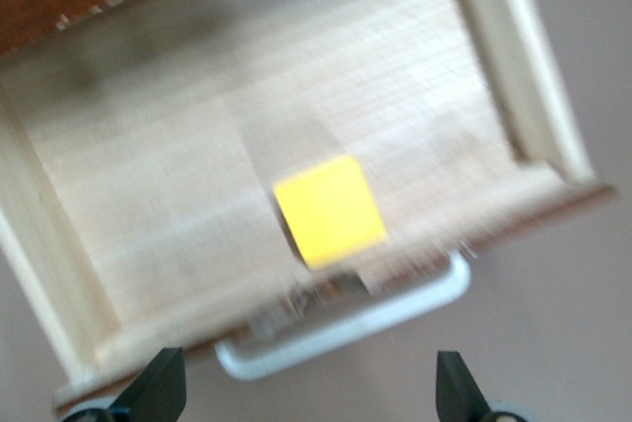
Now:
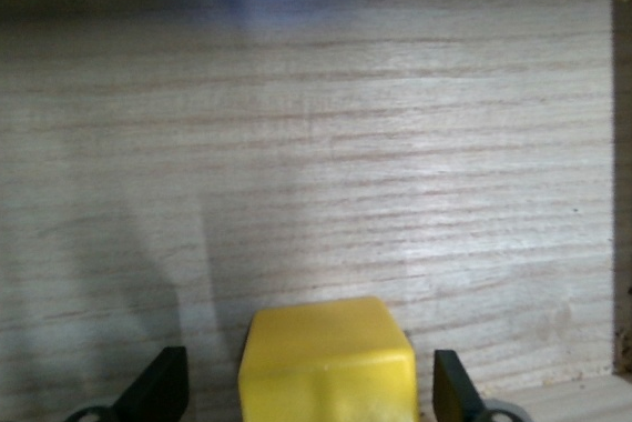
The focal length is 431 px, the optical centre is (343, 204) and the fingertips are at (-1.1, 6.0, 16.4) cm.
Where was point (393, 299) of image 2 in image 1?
[361, 158]
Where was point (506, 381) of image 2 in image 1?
[448, 191]
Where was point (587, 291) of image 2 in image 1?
[481, 121]
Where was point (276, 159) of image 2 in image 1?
[271, 97]
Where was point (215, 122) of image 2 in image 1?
[234, 88]
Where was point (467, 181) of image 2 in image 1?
[383, 78]
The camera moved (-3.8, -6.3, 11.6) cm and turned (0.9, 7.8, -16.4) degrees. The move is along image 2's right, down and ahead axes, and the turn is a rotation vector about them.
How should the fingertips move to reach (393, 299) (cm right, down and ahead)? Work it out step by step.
Same point in image 1: (361, 158)
Lens distortion: small
Without the rotation = (361, 158) rotated by (-0.9, -7.8, 16.4) degrees = (314, 163)
Disparity in y = 163 - 299 = -136 px
Pixels from centre = 163 - 204 = -41 px
Depth = (focal length · move down - pixels from centre · move ahead) / disparity = (431 · (-6.3) - (-41) · 11.6) / (-136) = (-2715.3 - (-475.6)) / (-136) = -2239.7 / (-136) = 16.5 cm
Right of the camera = (x - centre x) · depth / focal length = (393 - 343) · 16.5 / 431 = 1.9 cm
Down from the camera = (y - centre y) · depth / focal length = (299 - 204) · 16.5 / 431 = 3.6 cm
Offset = (right, down, depth) - fingertips = (1.9, 3.6, 16.5) - (-1.1, 6.0, 16.4) = (3.0, -2.4, 0.1) cm
If I closed now, would that point be between the fingertips? no
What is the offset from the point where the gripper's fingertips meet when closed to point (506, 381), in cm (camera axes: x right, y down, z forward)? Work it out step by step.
Same point in image 1: (448, 191)
Lens distortion: small
Without the rotation = (448, 191) rotated by (-0.9, -7.8, 16.4) degrees = (387, 219)
Disparity in y = 219 - 381 = -162 px
Pixels from centre = 219 - 204 = 15 px
Depth = (focal length · move down - pixels from centre · move ahead) / disparity = (431 · (-6.3) - 15 · 11.6) / (-162) = (-2715.3 - 174) / (-162) = -2889.3 / (-162) = 17.8 cm
Right of the camera = (x - centre x) · depth / focal length = (506 - 343) · 17.8 / 431 = 6.7 cm
Down from the camera = (y - centre y) · depth / focal length = (381 - 204) · 17.8 / 431 = 7.3 cm
Offset = (right, down, depth) - fingertips = (6.7, 7.3, 17.8) - (-1.1, 6.0, 16.4) = (7.8, 1.3, 1.4) cm
If I closed now, would that point be between the fingertips? no
